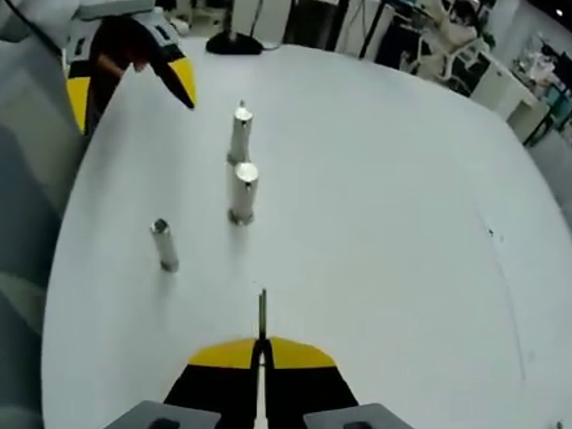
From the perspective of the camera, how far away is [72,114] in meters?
0.266

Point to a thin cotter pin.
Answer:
(263,314)

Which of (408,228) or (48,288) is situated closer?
(48,288)

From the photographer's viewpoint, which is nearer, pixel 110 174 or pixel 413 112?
pixel 110 174

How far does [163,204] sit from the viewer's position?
0.254 metres

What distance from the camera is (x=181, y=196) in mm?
265

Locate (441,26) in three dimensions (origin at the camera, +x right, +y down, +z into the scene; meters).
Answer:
(1.280, -1.462, 1.549)

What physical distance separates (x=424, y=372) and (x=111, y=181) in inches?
15.11

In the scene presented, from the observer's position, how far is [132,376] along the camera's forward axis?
0.538ft

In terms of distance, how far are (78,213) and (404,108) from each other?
1.858 feet

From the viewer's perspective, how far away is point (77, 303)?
0.588 feet

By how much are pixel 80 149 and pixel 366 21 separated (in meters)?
2.072

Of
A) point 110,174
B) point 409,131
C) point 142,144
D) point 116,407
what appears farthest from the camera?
point 409,131

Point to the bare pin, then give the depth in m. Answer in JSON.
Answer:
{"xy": [164, 244], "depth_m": 0.185}

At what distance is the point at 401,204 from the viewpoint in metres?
0.337

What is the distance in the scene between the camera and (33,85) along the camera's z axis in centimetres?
18.9

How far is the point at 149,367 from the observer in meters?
0.172

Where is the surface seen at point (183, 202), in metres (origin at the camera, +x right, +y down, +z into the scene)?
(-0.102, -0.012, 0.261)

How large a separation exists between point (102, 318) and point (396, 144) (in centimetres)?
44.8
